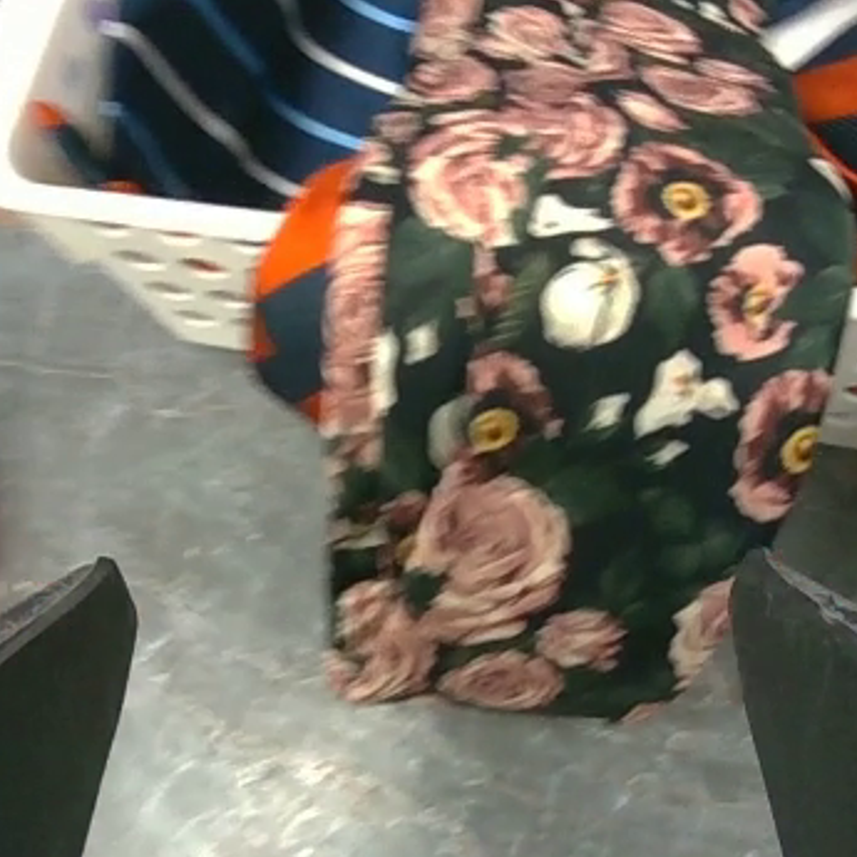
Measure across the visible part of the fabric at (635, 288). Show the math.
Physical size ≈ 8.0 cm
Endpoints: (329, 275), (848, 297)
Apparent size = √((848 - 329)² + (297 - 275)²) = 519 px
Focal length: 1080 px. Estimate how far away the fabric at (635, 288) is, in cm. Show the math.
Depth = focal length · physical size / apparent size = 1080 · 8.0 / 519 = 16.6 cm
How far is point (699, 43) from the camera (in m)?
0.220
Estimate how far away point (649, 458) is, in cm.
16.5
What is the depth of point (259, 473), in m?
0.265
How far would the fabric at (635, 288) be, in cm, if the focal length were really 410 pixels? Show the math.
Depth = focal length · physical size / apparent size = 410 · 8.0 / 519 = 6.3 cm
